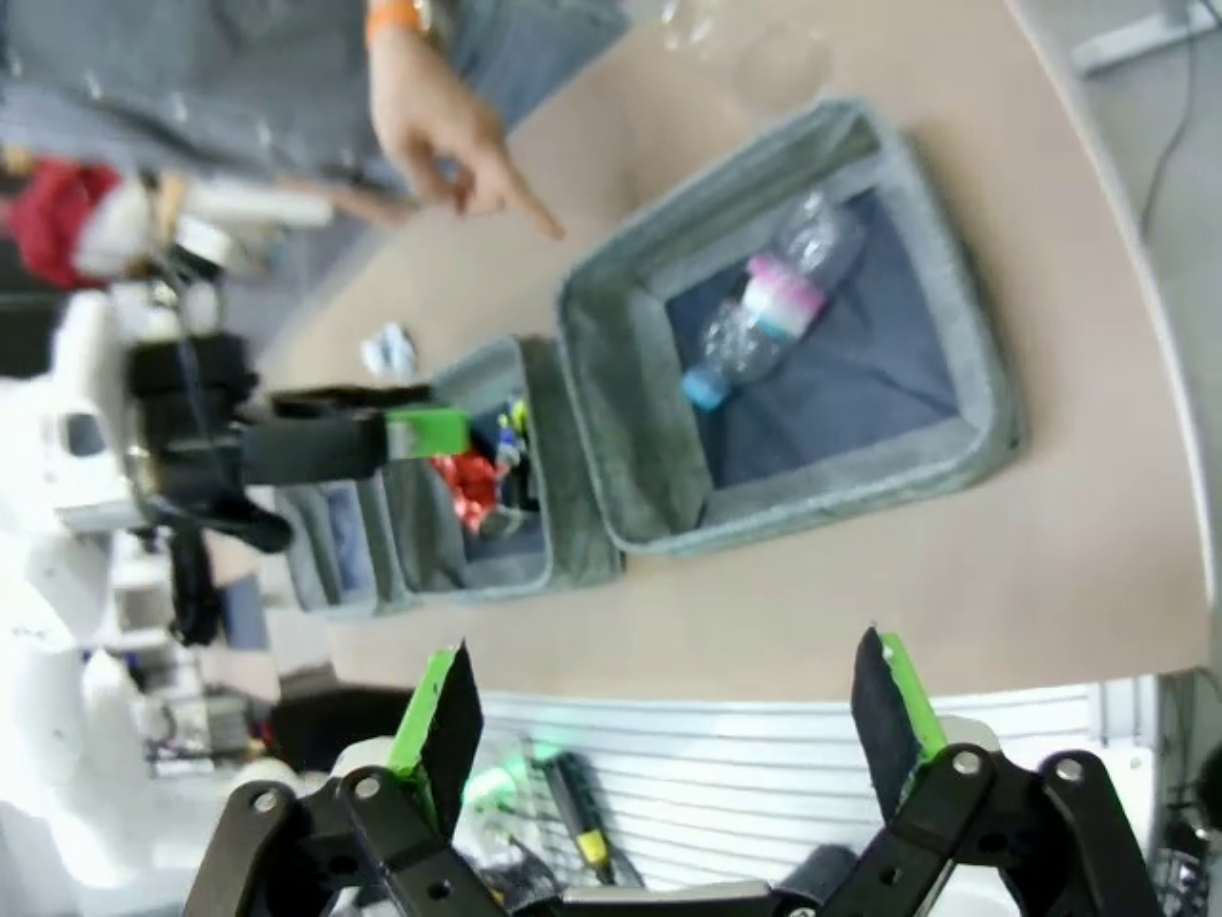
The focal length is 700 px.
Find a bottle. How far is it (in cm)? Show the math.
Location: (816, 243)
Endpoints: (744, 289), (804, 333)
Size in the image = √((804 − 744)² + (333 − 289)²) = 74 px
Physical size ≈ 4.8 cm
Depth = focal length × physical size ÷ size in the image = 700 × 4.8 ÷ 74 = 45.4 cm
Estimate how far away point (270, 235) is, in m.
3.75
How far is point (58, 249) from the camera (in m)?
2.75
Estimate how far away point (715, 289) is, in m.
0.52
